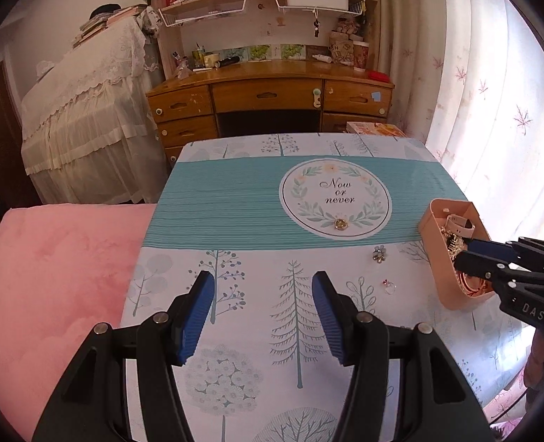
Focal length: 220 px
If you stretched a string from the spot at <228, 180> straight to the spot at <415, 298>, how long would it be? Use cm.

36.2 cm.

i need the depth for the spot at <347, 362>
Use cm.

6.4 cm.

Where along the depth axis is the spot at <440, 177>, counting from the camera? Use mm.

382 mm.

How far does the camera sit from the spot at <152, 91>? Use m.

0.776 m.

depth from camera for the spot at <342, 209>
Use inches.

13.2 in.

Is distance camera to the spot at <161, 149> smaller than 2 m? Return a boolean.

True

